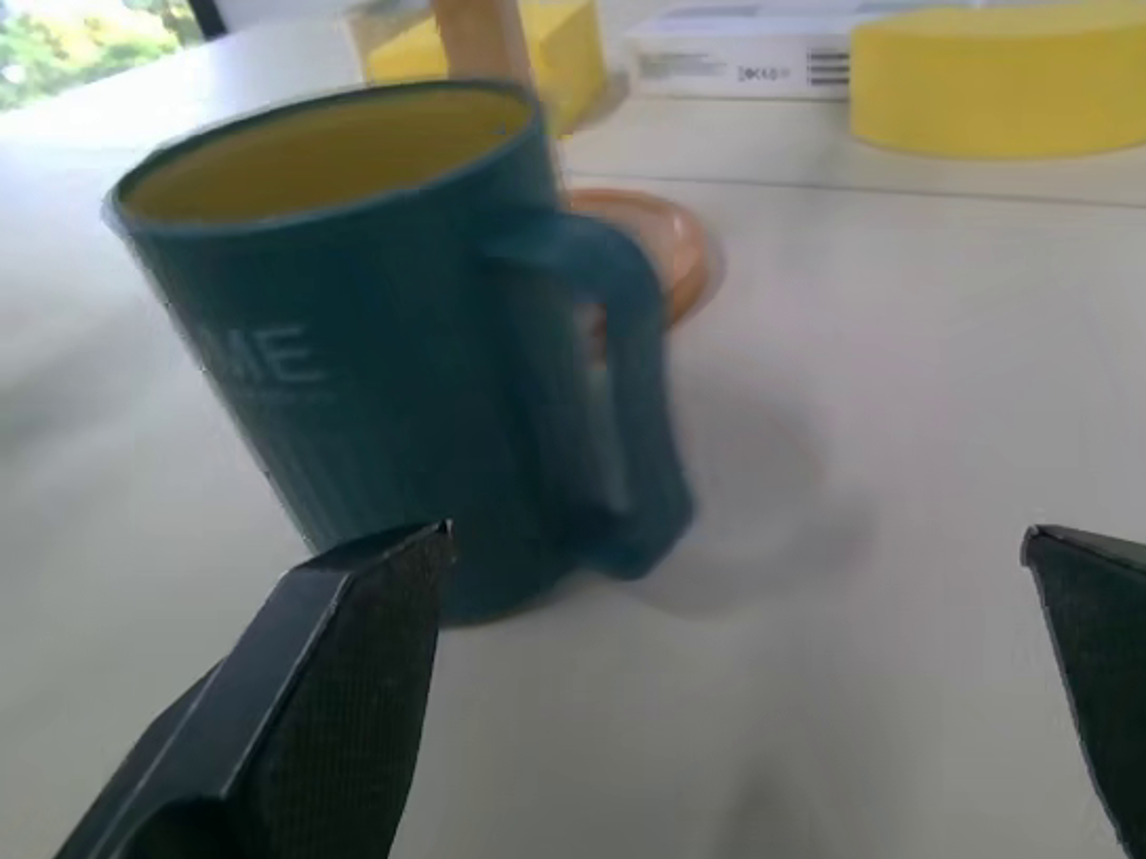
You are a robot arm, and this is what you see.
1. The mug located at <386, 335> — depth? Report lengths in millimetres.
135 mm
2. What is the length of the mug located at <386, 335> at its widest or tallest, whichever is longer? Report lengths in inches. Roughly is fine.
4 in
